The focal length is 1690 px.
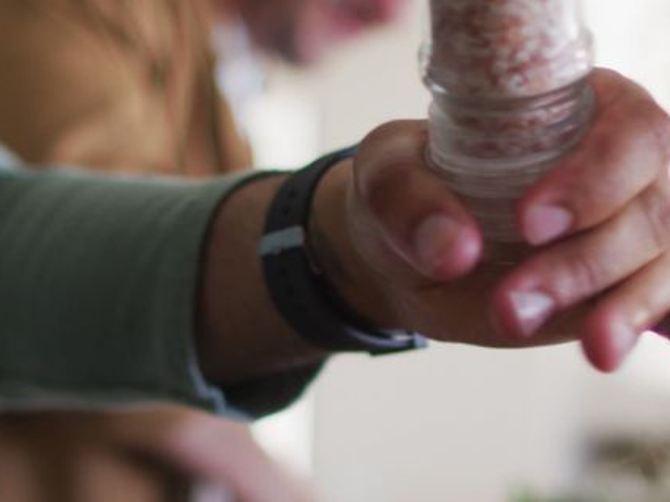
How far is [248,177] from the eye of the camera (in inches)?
26.6

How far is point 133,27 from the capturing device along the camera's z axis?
124cm

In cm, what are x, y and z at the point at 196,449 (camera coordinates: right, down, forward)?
(-10, 14, 117)

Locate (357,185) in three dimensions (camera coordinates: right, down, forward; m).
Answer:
(0.01, -0.02, 0.48)

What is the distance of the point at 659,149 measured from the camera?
1.49ft

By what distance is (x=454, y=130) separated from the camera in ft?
1.45

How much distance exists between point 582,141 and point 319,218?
0.55 feet

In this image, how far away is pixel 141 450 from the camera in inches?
45.7

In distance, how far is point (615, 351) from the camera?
0.43 m

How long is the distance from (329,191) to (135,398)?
0.57 ft

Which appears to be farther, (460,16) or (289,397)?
(289,397)

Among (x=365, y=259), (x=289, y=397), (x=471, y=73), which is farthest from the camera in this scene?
(x=289, y=397)

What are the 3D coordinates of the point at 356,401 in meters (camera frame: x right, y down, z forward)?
(0.07, 0.49, 5.50)

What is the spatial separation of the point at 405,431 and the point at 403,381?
17 centimetres

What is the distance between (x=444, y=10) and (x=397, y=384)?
16.5 feet

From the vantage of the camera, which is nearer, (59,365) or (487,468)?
(59,365)

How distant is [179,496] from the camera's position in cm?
121

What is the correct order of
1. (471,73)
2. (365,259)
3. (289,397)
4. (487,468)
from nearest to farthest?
(471,73)
(365,259)
(289,397)
(487,468)

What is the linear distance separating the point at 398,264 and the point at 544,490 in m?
4.72

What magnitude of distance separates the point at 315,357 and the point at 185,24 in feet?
2.31

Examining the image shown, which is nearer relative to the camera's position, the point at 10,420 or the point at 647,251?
the point at 647,251

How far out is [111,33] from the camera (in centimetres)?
122

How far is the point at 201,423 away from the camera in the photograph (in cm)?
117
